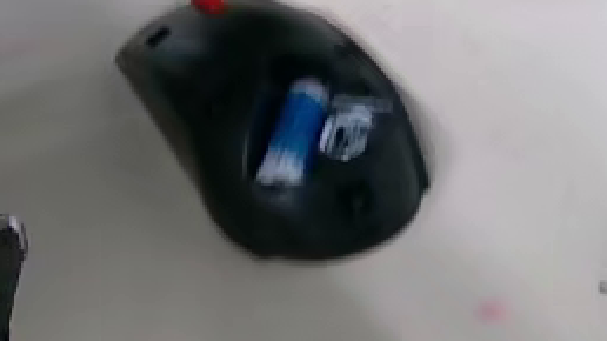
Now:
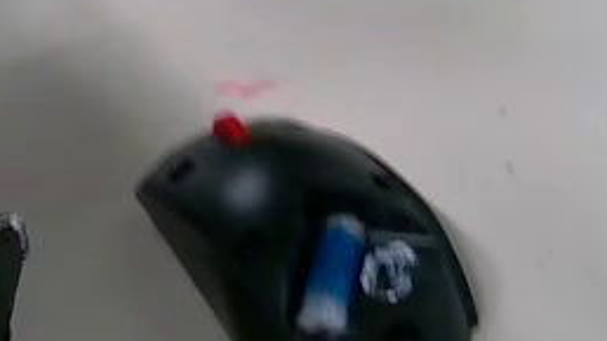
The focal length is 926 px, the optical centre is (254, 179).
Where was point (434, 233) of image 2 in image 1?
[391, 101]
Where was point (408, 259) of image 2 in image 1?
[365, 123]
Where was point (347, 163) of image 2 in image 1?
[313, 34]
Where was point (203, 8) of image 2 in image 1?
out of view
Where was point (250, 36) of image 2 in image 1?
out of view
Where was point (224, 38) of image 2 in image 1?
out of view
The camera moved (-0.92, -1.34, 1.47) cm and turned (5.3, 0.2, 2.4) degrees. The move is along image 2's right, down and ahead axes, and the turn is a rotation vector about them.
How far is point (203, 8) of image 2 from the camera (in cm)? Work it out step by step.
Match in image 1: out of view, so can't triangulate
Estimated depth ≈ 37.1 cm
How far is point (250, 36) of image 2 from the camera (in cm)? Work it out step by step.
Match in image 1: out of view, so can't triangulate
Estimated depth ≈ 35.1 cm
